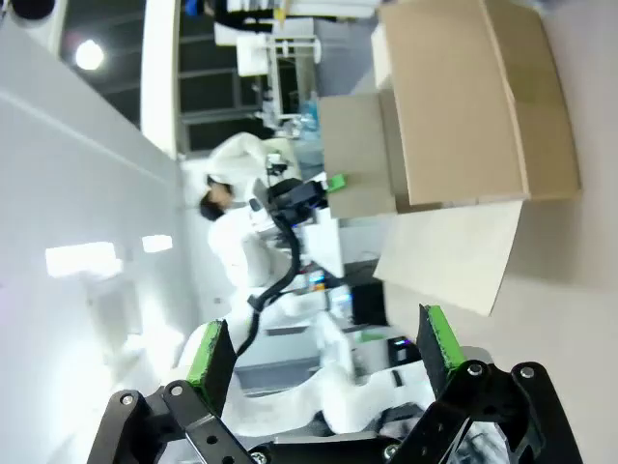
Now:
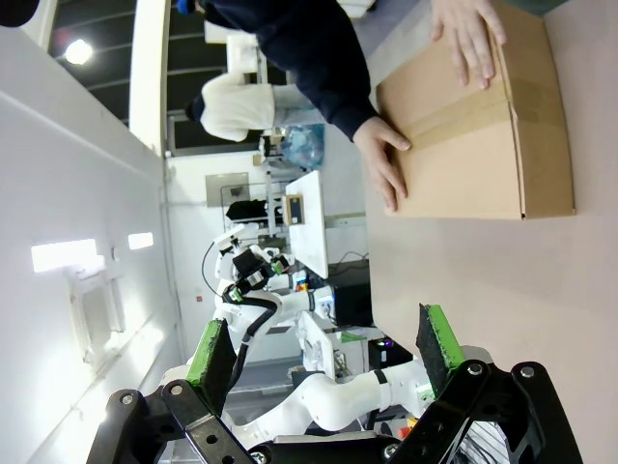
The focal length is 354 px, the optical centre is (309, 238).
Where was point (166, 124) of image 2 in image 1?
[179, 126]
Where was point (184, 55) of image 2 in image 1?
[195, 57]
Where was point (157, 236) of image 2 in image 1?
[174, 238]
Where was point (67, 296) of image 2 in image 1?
[84, 299]
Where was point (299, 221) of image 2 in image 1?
[314, 221]
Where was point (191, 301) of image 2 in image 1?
[209, 303]
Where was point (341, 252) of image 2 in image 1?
[356, 252]
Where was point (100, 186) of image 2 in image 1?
[115, 190]
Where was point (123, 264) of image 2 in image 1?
[139, 267]
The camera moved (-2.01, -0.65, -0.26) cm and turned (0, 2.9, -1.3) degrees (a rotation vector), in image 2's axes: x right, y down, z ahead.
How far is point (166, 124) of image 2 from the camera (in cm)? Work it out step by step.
Match in image 1: (179, 126)
Lens distortion: too large to triangulate
Depth: about 499.5 cm
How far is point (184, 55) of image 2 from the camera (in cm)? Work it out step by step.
Match in image 1: (195, 57)
Lens distortion: too large to triangulate
Depth: about 485.9 cm
